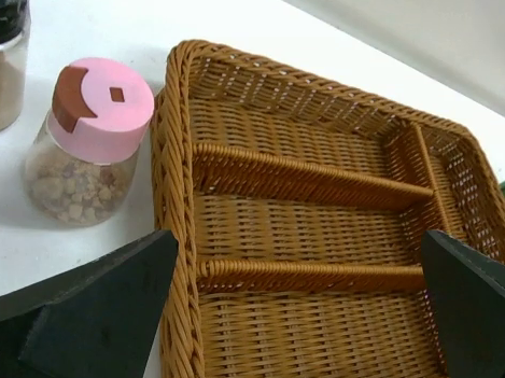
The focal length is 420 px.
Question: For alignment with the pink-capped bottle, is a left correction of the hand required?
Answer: Yes.

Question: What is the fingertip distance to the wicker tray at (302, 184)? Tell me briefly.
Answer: The wicker tray is 21.2 centimetres away.

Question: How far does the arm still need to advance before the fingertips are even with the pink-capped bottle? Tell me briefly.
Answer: I'd say 7.5 centimetres.

